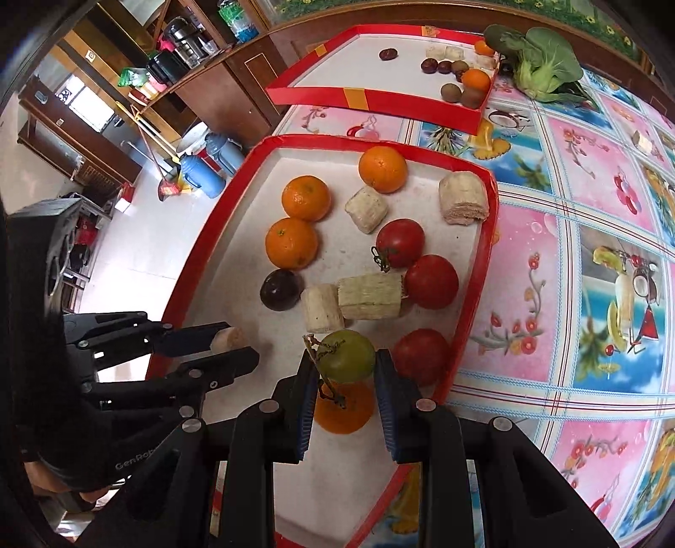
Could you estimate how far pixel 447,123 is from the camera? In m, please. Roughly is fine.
0.19 m from the camera.

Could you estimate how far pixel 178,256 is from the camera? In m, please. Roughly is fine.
1.39 m from the camera.

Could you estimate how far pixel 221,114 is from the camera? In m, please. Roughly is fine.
1.08 m from the camera.

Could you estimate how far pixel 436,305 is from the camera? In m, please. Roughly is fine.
0.14 m from the camera.

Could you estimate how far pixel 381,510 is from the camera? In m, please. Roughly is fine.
0.11 m from the camera.

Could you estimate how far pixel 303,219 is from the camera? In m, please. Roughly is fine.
0.18 m from the camera.

